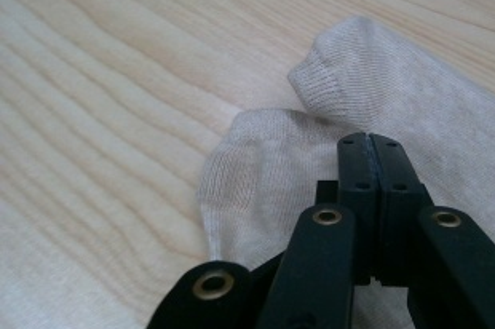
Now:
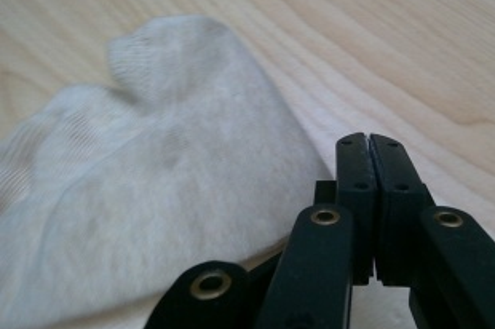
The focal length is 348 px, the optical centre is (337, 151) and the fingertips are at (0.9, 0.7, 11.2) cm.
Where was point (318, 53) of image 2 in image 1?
[113, 65]
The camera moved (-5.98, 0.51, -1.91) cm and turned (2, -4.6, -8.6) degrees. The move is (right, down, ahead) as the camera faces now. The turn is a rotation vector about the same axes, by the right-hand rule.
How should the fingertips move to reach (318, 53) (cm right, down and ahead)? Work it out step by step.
Same point in image 1: (113, 65)
Lens distortion: small
Without the rotation = (113, 65) rotated by (-2, 4.6, 8.6) degrees = (166, 53)
Parallax in x = 166 - 318 = -152 px
Pixels from centre = 166 - 337 = -171 px
Depth = (focal length · move right - pixels from centre · move ahead) / parallax = (348 · (-5.98) - (-171) · (-1.91)) / (-152) = (-2081.04 - 326.61) / (-152) = -2407.65 / (-152) = 15.8 cm
Right of the camera = (x - centre x) · depth / focal length = (318 - 337) · 15.8 / 348 = -0.9 cm
Down from the camera = (y - centre y) · depth / focal length = (53 - 151) · 15.8 / 348 = -4.4 cm
Offset = (right, down, depth) - fingertips = (-0.9, -4.4, 15.8) - (0.9, 0.7, 11.2) = (-1.8, -5.1, 4.6) cm
If I closed now, would that point be between the fingertips? no
